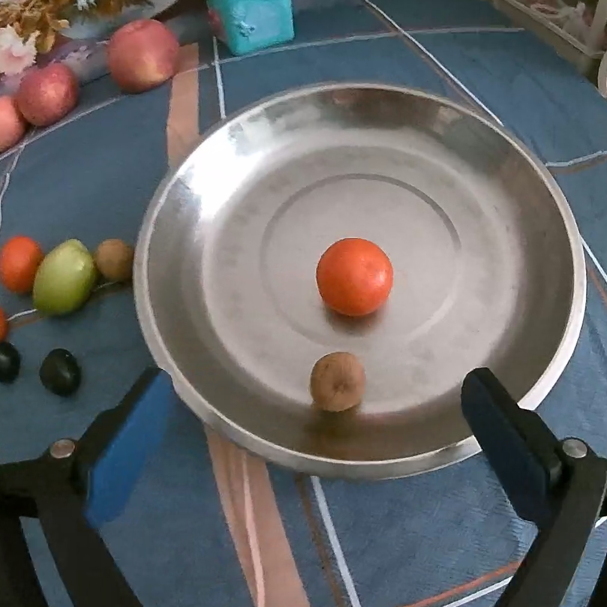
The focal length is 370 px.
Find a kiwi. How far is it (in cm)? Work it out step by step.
Location: (337, 381)
Opposite edges: (309, 383), (365, 383)
Size in pixels = 365 - 309 = 56 px
Physical size ≈ 2.4 cm
Depth = focal length * physical size / size in pixels = 370 * 2.4 / 56 = 15.9 cm
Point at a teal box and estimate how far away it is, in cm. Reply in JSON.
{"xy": [249, 9], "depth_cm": 28.4}
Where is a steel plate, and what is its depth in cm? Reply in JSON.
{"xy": [435, 156], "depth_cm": 22.7}
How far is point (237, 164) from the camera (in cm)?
22.6
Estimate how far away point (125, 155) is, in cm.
25.7
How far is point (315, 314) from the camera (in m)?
0.19
